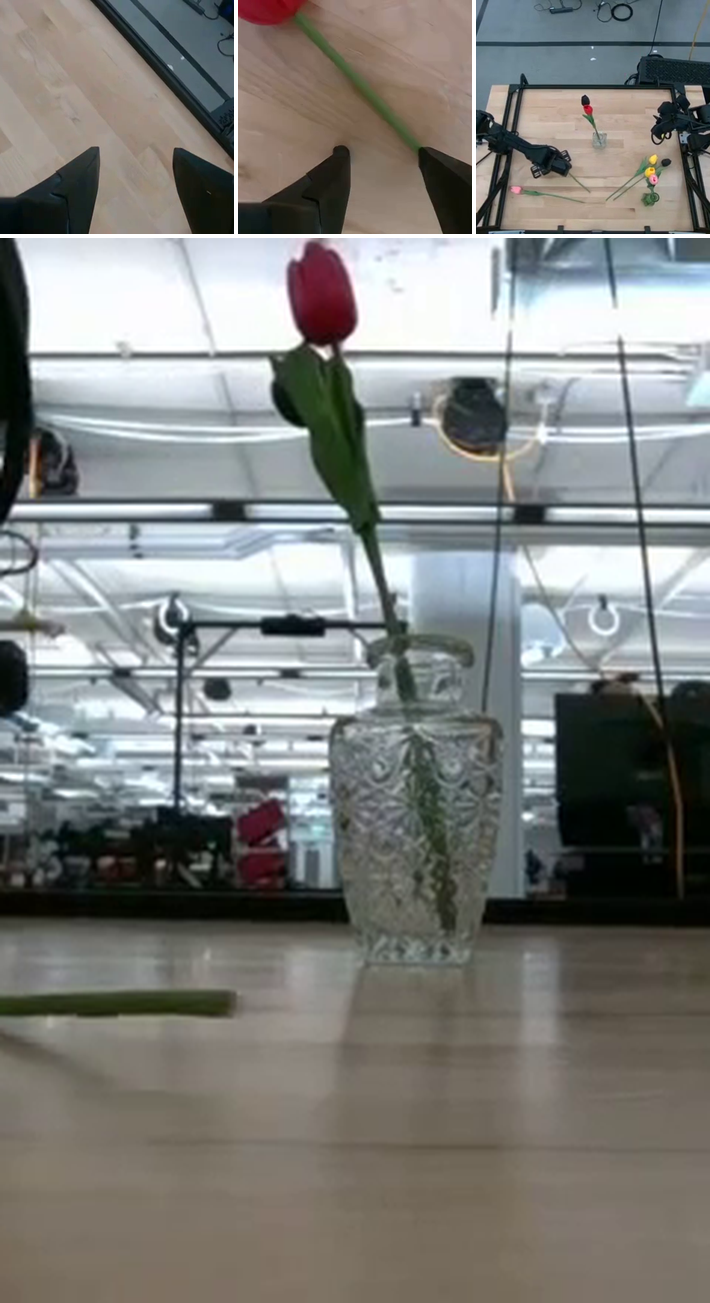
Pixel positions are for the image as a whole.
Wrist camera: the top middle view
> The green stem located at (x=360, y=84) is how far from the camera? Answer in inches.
4.2in.
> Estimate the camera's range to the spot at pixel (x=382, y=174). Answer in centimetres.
12.8cm.
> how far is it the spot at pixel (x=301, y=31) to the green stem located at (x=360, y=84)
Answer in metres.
0.037m.
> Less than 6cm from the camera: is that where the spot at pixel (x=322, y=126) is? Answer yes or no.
No.
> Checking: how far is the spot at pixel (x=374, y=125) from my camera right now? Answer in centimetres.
11.7cm.
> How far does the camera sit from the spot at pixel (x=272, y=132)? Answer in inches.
4.6in.
